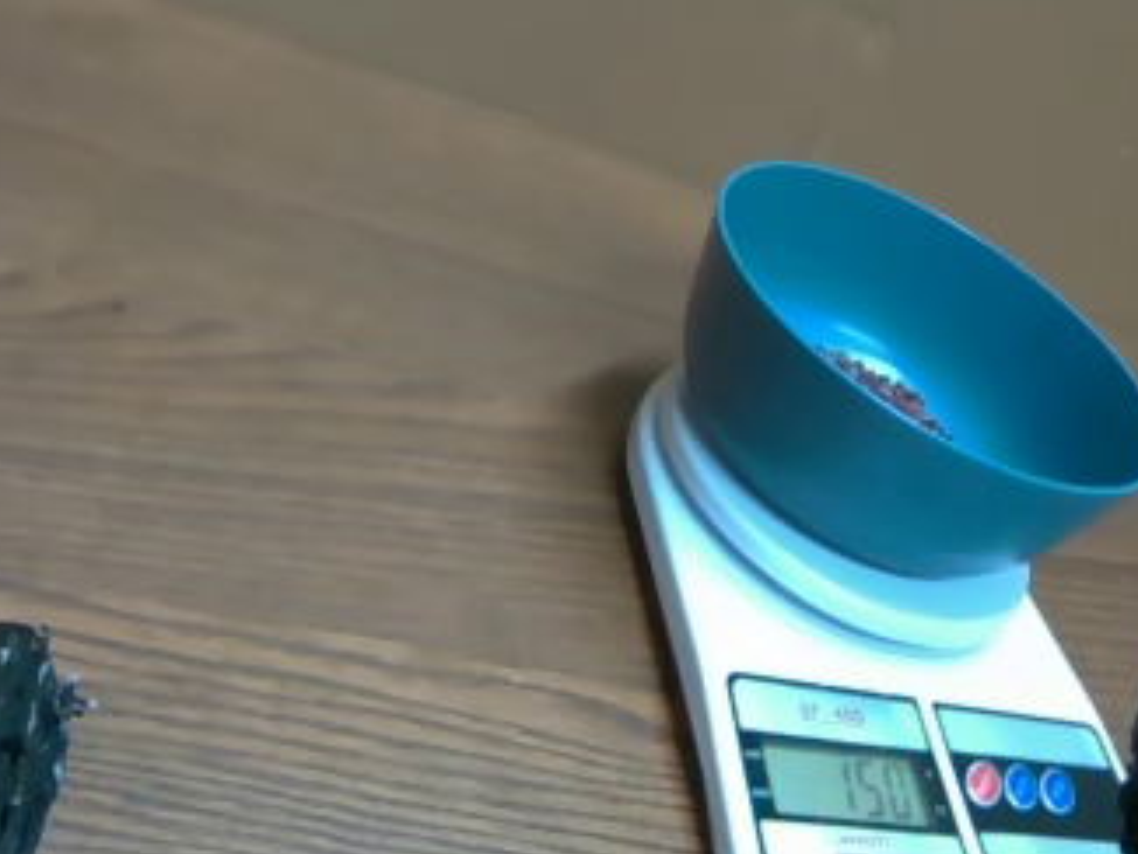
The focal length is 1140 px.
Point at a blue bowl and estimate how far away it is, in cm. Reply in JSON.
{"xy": [838, 271], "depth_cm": 45.4}
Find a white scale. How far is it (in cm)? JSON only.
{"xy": [901, 736], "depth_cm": 32.9}
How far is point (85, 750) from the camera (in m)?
0.246
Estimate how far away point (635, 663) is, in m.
0.337
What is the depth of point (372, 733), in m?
0.280
